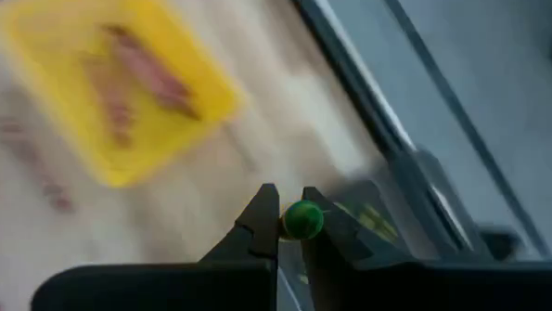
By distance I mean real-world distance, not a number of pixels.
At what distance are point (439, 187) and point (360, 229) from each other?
0.674 ft

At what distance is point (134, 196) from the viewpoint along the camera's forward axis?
0.253m

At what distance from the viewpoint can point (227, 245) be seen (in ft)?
0.214

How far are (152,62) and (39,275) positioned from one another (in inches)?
7.63

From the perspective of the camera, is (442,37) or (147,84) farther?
(442,37)

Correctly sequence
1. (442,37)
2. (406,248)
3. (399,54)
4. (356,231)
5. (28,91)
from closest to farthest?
(356,231) < (28,91) < (406,248) < (399,54) < (442,37)

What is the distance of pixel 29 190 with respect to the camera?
234 millimetres

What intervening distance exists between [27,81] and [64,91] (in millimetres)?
37

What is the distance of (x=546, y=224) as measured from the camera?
1454 millimetres

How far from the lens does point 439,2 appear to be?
1.606 m

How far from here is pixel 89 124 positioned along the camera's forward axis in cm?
24.9

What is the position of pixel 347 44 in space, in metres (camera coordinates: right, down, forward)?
(0.077, -0.120, 0.325)

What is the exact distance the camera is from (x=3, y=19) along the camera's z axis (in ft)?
0.665

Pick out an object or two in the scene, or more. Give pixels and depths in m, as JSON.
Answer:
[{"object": "green crayon", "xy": [301, 218], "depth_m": 0.076}]

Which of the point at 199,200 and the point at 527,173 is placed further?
the point at 527,173

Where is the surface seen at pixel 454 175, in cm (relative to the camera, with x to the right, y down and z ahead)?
(80.3, 9.2, 137.4)

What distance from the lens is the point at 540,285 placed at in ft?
0.120

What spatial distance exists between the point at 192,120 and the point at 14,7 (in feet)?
0.483
